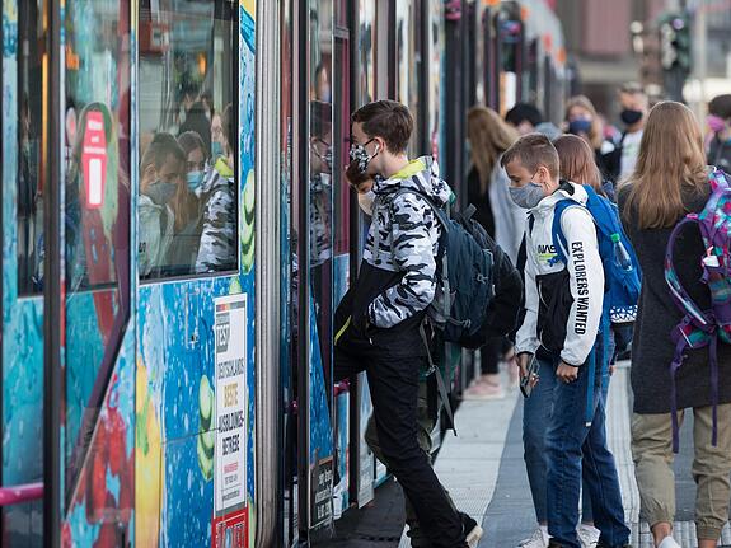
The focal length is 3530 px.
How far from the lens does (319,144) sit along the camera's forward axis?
12719 mm

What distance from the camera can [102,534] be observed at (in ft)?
29.7

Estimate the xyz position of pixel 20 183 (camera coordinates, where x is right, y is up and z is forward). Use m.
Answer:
(-0.83, 0.22, 8.57)

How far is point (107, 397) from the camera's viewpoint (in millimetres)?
8987

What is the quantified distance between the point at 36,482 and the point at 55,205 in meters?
0.85

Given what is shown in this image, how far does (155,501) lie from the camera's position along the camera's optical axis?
9916mm

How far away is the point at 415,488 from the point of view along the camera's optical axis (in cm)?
1184

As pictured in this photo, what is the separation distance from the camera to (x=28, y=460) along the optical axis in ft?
28.2

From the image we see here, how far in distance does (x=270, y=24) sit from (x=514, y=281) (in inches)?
49.5

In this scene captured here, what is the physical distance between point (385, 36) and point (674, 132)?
144 inches

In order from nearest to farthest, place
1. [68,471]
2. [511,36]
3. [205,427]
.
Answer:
[68,471]
[205,427]
[511,36]

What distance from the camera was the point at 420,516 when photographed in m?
11.9

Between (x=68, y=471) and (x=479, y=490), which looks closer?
(x=68, y=471)

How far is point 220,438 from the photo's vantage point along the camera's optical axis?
1092 cm

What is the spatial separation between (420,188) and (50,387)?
3.64 meters

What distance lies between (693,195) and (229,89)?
166cm

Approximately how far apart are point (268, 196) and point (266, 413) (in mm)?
739

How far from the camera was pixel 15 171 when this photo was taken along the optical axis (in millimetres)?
8519

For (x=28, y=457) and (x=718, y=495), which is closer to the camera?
(x=28, y=457)

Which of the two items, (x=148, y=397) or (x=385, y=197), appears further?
(x=385, y=197)

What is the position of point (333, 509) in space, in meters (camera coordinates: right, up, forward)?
(-0.12, -0.87, 13.06)

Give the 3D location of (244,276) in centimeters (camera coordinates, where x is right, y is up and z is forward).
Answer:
(-38, -1, 1125)

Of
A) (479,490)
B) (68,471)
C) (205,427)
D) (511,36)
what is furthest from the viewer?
(511,36)
